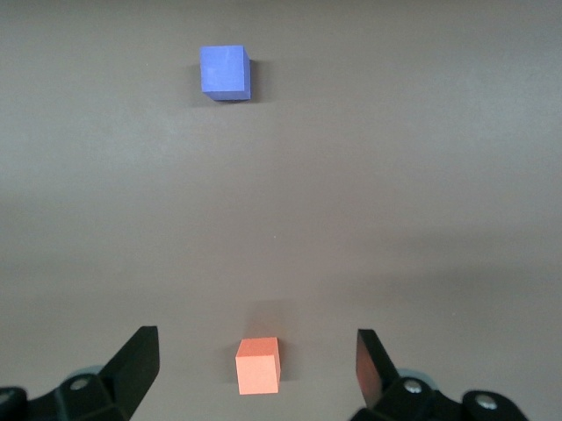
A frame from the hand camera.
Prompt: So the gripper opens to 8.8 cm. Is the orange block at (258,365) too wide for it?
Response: No.

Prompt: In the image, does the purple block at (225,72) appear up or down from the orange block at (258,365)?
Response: Up.

